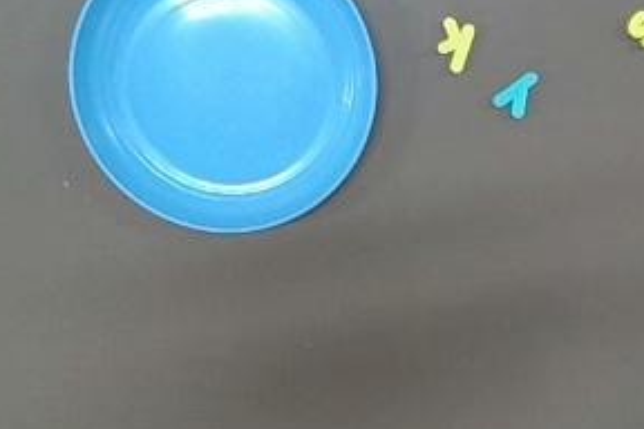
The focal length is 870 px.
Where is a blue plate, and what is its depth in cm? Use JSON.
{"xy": [220, 56], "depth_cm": 57.6}
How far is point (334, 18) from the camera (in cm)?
57.0
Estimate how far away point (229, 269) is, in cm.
61.5
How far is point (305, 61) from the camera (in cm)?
57.9
